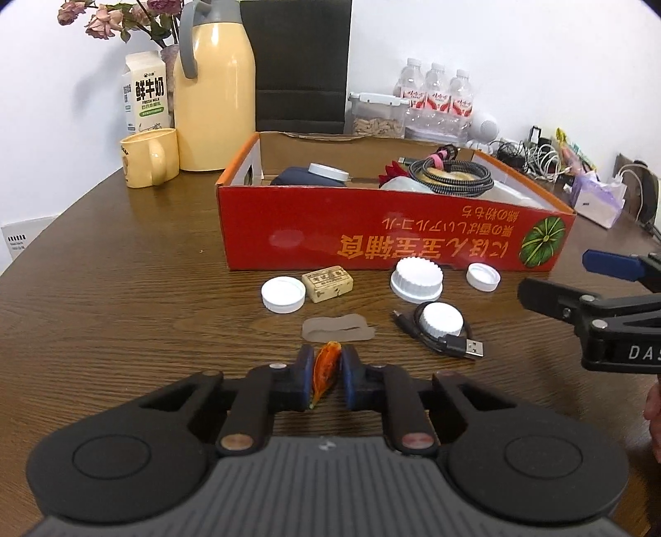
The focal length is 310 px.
### Would the small cap @ 485,278 appear on the right or left if this photo were shown mirrored?
Options: left | right
left

### Answer true or false: the small tan block @ 324,284 is to the right of the small cap @ 485,278.
Options: false | true
false

